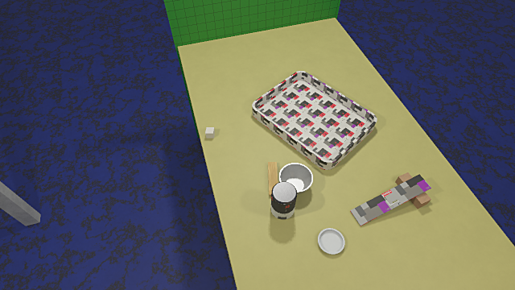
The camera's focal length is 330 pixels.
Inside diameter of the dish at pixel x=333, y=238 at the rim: 2.7 in
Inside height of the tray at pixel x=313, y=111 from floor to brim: 1.5 in
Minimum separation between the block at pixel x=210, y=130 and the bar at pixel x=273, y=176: 8.9 in
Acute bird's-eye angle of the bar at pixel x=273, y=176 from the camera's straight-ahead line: 0°
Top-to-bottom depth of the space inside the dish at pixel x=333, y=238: 0.4 in
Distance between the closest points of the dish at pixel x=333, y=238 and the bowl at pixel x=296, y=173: 4.9 in
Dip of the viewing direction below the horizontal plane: 53°
